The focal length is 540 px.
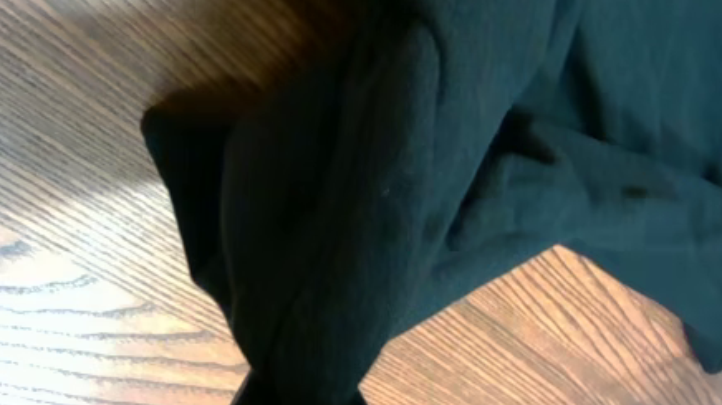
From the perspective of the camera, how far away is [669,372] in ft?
1.59

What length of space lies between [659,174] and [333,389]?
325 mm

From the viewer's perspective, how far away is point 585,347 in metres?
0.41

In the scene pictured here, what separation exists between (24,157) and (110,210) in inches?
1.55

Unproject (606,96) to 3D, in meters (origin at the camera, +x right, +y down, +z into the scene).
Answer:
(0.125, -0.055, 0.288)

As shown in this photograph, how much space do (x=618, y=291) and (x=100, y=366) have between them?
1.128ft

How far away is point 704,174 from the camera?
367mm

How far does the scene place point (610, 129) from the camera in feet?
0.99

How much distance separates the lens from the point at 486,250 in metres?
0.29

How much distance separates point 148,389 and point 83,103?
0.473 feet

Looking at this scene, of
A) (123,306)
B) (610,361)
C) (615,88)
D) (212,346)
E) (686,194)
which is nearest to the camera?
(123,306)

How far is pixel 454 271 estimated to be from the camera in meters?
0.28

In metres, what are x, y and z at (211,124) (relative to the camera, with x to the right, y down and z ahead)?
(-0.064, -0.033, 0.222)

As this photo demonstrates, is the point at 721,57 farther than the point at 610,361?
No

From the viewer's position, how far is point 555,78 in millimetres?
269

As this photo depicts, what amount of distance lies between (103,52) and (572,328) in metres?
0.35

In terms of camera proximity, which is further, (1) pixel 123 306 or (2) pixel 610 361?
(2) pixel 610 361

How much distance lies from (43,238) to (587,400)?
408 millimetres

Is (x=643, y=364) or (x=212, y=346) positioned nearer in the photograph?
(x=212, y=346)

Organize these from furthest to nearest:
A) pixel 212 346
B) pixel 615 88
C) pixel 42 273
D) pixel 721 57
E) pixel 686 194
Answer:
pixel 686 194, pixel 721 57, pixel 615 88, pixel 212 346, pixel 42 273

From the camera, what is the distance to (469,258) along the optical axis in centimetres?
28.2

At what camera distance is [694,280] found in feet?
1.36

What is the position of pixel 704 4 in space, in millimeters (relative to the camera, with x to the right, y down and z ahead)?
(174, -102, 288)
